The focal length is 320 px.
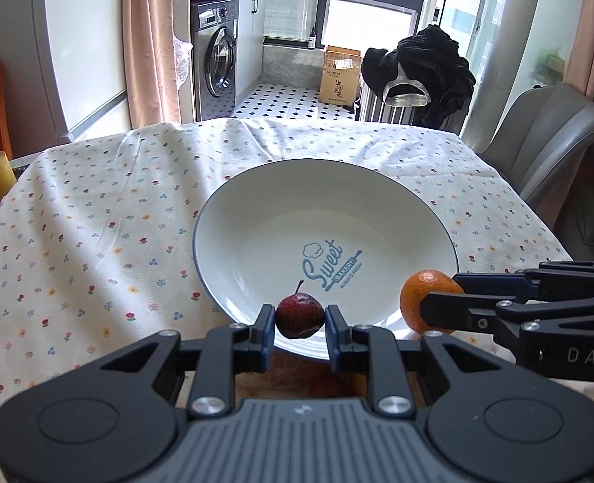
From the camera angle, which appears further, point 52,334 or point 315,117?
point 315,117

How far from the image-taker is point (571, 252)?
928mm

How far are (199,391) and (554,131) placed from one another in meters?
1.202

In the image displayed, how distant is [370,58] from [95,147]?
1.009 metres

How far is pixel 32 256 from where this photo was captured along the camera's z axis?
23.0 centimetres

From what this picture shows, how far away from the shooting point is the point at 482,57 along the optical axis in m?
1.085

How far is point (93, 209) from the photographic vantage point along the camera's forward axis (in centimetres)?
28.3

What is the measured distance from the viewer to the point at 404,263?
0.261 meters

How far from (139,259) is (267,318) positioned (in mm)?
173

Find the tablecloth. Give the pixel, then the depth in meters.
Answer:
[92,225], 0.265 meters

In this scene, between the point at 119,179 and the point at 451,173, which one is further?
the point at 451,173

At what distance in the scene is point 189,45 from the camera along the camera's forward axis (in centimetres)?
114.3

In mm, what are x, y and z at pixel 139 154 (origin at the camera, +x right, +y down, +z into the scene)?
(-201, -110, 360)

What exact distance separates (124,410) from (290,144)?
385 mm

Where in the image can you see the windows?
(348, 16)

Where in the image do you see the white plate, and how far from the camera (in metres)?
(237,225), 0.259 metres

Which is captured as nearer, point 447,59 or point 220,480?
point 220,480

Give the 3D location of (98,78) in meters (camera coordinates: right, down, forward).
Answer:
(-0.619, -0.501, 0.750)

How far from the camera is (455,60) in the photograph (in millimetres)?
939

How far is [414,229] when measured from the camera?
0.888 ft
